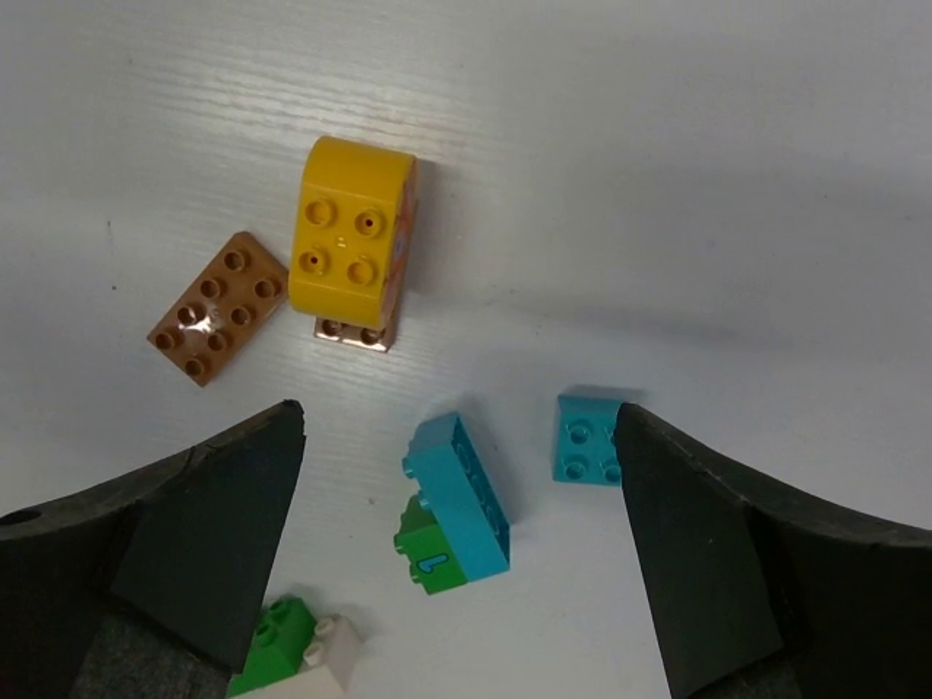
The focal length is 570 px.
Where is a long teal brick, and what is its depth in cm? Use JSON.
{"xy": [463, 488], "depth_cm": 22.8}
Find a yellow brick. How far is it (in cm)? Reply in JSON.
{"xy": [347, 224], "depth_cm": 18.5}
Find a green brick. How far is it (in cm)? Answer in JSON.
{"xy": [424, 557], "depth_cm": 23.8}
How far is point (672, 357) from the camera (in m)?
0.24
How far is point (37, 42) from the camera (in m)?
0.22
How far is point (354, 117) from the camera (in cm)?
21.9
